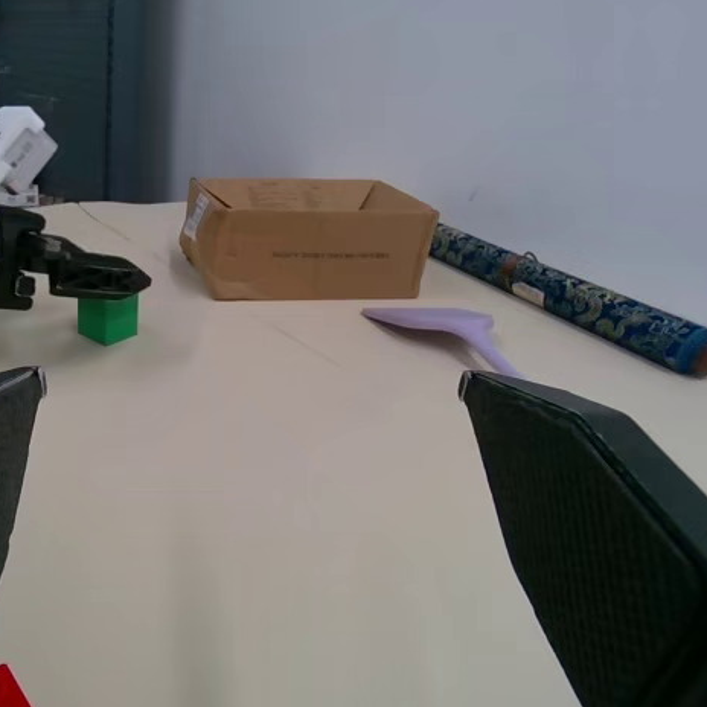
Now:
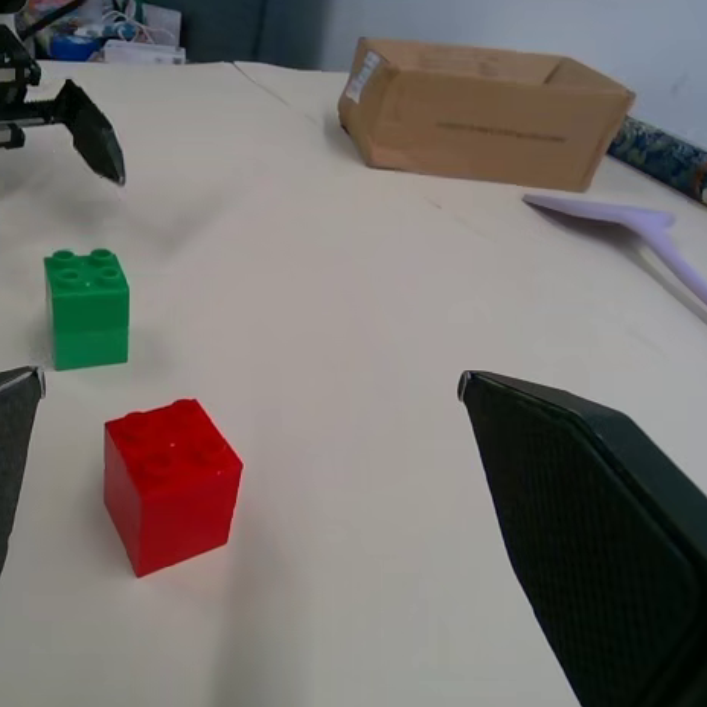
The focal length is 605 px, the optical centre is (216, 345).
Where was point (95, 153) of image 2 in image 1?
moved
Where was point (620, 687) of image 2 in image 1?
on the gripper
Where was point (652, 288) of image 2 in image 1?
hidden
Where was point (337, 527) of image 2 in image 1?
out of view
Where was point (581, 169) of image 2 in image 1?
[408, 278]
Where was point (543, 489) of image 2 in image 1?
on the gripper
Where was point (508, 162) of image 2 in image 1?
[342, 280]
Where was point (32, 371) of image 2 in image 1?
on the gripper
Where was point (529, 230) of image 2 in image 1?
[370, 346]
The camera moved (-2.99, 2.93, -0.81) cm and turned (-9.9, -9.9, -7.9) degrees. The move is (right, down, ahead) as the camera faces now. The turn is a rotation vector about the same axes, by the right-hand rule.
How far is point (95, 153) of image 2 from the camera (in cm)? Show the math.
In image 1: it moved, so can't triangulate
Estimated depth ≈ 34.7 cm
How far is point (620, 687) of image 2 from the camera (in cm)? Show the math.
In image 1: it moves with the camera, so can't triangulate
Estimated depth ≈ 6.3 cm
